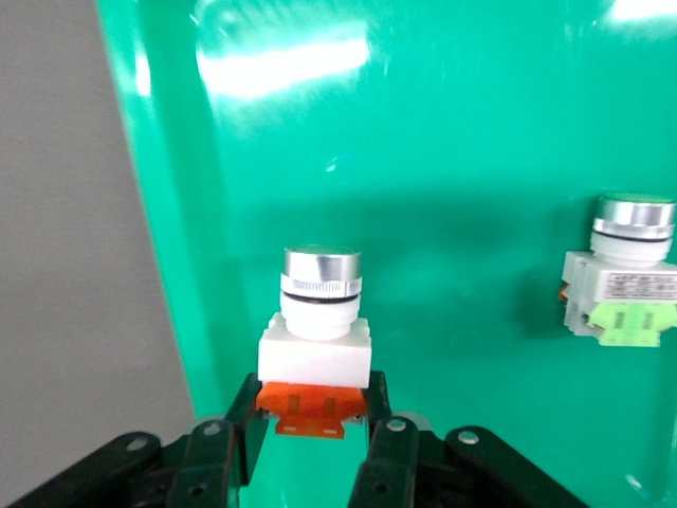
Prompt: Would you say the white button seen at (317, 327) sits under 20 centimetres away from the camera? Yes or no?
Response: Yes

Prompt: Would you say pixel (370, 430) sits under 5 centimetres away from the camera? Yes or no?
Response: No

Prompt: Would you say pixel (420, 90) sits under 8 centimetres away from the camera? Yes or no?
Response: No

